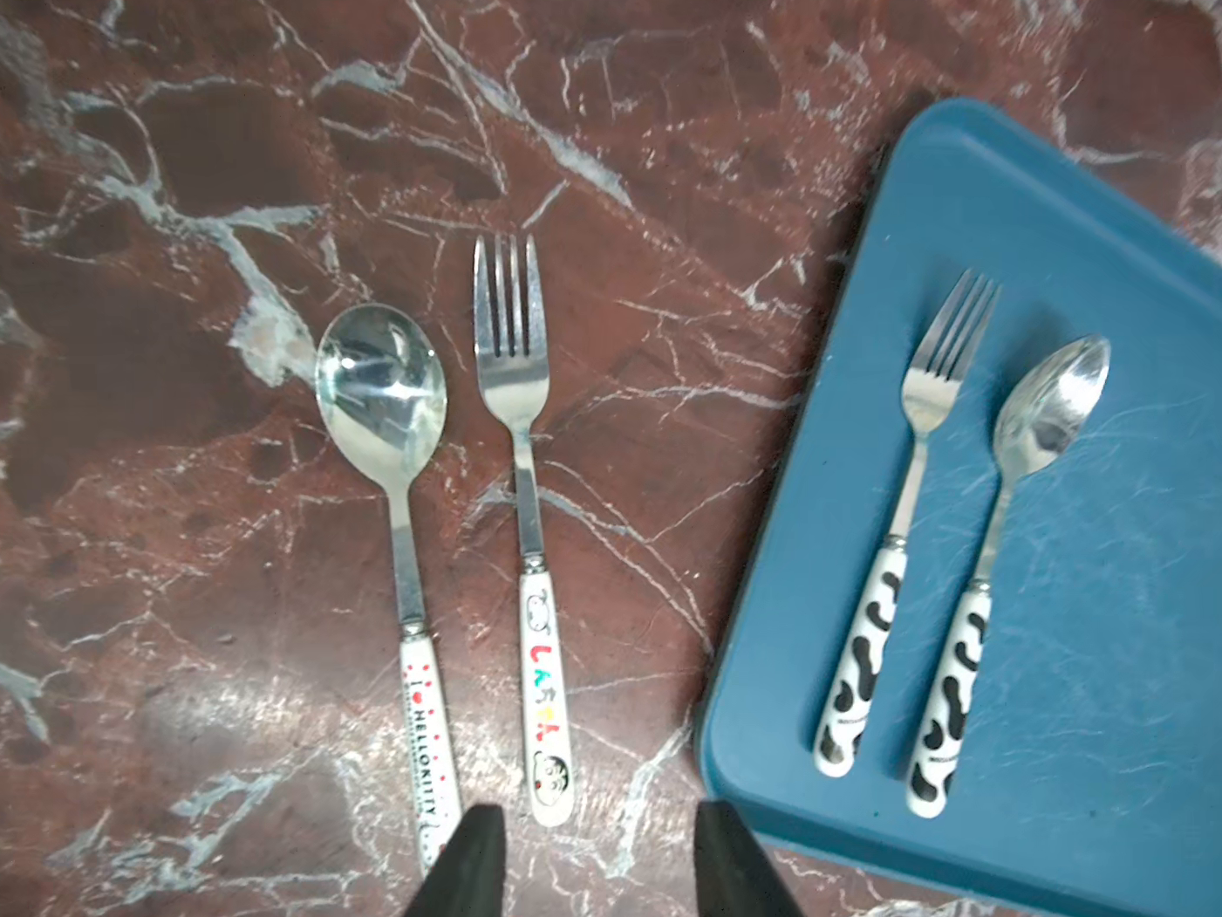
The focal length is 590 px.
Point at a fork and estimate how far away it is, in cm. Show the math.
Location: (945, 352)
Edges: (817, 769), (971, 271)
Size in the image = √((971 - 817)² + (769 - 271)²) = 521 px
True size ≈ 18.2 cm
Distance from the camera = focal length × true size / size in the image = 590 × 18.2 / 521 = 20.6 cm
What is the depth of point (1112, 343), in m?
0.249
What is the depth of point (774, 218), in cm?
21.5
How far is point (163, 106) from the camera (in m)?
0.168
